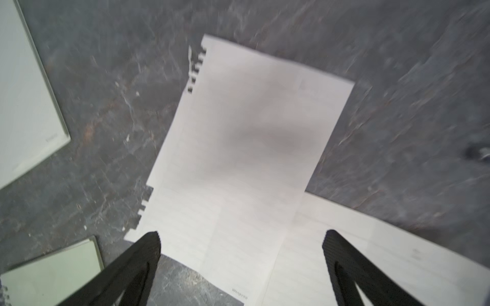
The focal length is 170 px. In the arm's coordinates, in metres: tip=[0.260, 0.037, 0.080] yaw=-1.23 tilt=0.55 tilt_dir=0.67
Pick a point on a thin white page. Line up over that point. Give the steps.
Thin white page: at (261, 120)
Where the gripper would land: (256, 209)
Gap right in the picture ≈ 0.004 m
Gap up in the picture ≈ 0.081 m
Picture right, in the arm's axes = (cos(yaw), sin(yaw)) = (cos(-1.23), sin(-1.23)) = (0.334, -0.942)
Picture up, in the arm's axes = (-sin(yaw), cos(yaw)) = (0.942, 0.334)
Move = gap right × picture right + gap up × picture up = 0.004 × (0.334, -0.942) + 0.081 × (0.942, 0.334) = (0.078, 0.023) m
Target = tip + move = (0.260, 0.037) + (0.078, 0.023) = (0.338, 0.060) m
Distance to move = √(0.078² + 0.023²) = 0.081 m
Already lined up (within 0.02 m)? 0.081 ≥ 0.02, so no
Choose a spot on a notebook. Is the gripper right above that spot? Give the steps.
Notebook: at (43, 129)
Where the gripper would land: (256, 209)
Gap right in the picture ≈ -0.280 m
Gap up in the picture ≈ 0.078 m
Picture right, in the arm's axes = (cos(yaw), sin(yaw)) = (cos(-1.23), sin(-1.23)) = (0.334, -0.942)
Picture up, in the arm's axes = (-sin(yaw), cos(yaw)) = (0.942, 0.334)
Move = gap right × picture right + gap up × picture up = -0.280 × (0.334, -0.942) + 0.078 × (0.942, 0.334) = (-0.020, 0.290) m
Target = tip + move = (0.260, 0.037) + (-0.020, 0.290) = (0.240, 0.327) m
Distance to move = √((-0.020)² + 0.290²) = 0.291 m
Lined up (within 0.02 m)? 0.291 ≥ 0.02, so no
